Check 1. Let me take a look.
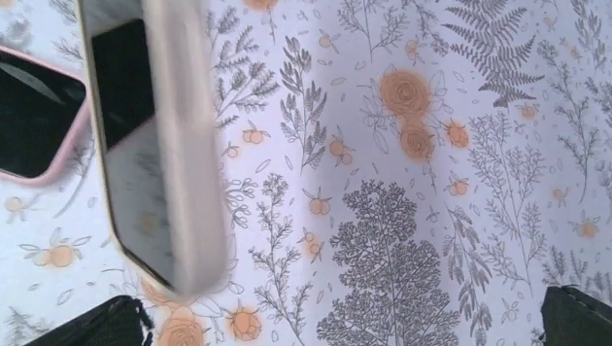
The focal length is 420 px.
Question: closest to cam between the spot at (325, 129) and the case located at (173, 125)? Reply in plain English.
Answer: The case located at (173, 125) is nearer the lens.

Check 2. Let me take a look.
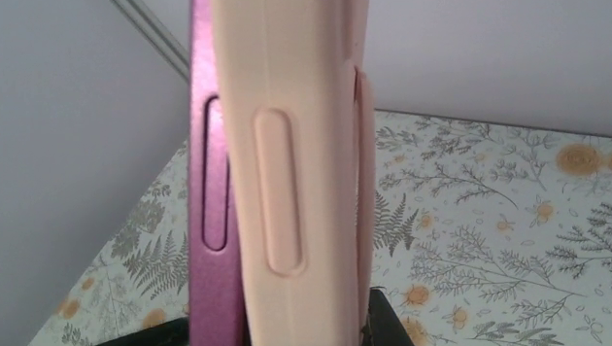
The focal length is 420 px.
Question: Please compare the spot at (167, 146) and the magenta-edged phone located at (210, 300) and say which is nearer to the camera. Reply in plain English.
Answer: the magenta-edged phone located at (210, 300)

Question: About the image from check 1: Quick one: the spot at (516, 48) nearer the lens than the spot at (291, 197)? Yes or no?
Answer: No.

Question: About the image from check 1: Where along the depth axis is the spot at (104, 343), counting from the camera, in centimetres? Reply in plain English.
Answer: Around 8.3 cm.

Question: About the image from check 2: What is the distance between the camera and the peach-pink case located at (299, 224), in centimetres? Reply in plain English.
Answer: Roughly 4.3 cm.

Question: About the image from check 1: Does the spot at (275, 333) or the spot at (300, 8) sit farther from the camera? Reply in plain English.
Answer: The spot at (300, 8) is deeper.

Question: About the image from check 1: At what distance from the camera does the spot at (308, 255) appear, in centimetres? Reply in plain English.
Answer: That's 29.2 cm.

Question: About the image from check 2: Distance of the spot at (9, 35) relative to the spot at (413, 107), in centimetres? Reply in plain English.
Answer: Looks like 55.7 cm.

